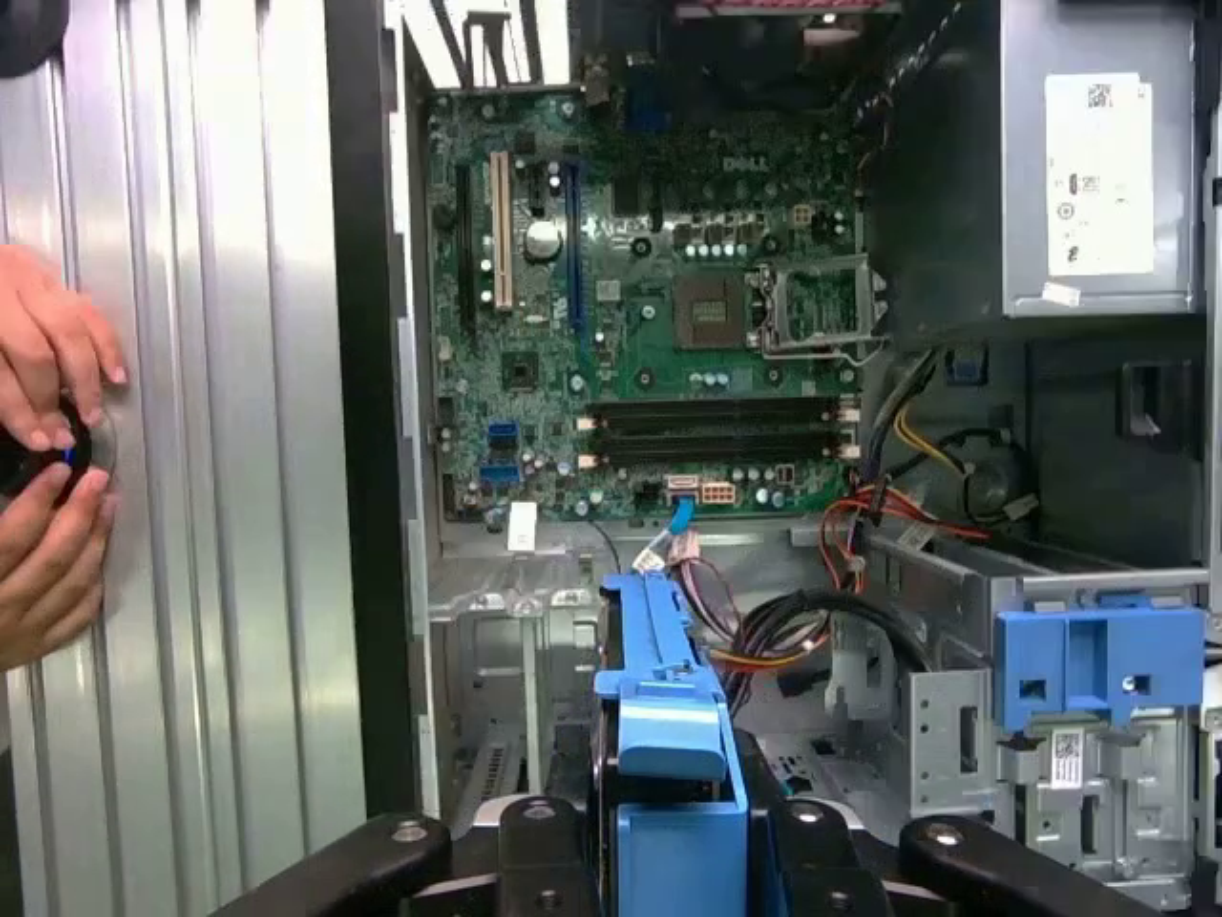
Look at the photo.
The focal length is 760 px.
### Range to the motherboard at pixel (652,291)? Roughly is fine. Tell me briefly.
The camera is 433 millimeters from the motherboard at pixel (652,291).

### Find the true width of the motherboard at pixel (652,291). Roughly is fine. Tell me briefly.
I'd estimate 247 millimeters.

